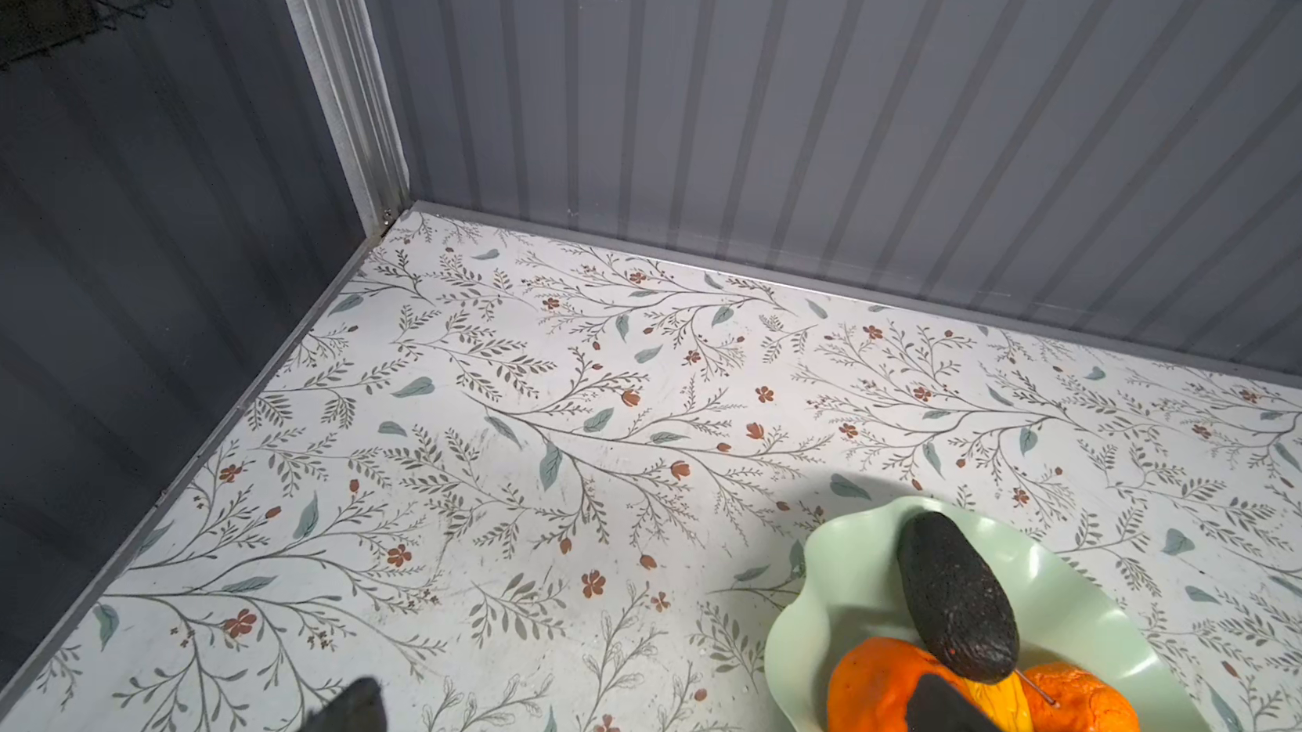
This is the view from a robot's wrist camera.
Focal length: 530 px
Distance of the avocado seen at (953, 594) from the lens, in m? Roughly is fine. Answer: 0.28 m.
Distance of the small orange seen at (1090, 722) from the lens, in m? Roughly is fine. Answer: 0.27 m.
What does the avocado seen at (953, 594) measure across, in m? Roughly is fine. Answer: 0.05 m.
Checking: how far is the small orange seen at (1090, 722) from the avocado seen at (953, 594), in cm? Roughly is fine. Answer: 9 cm.
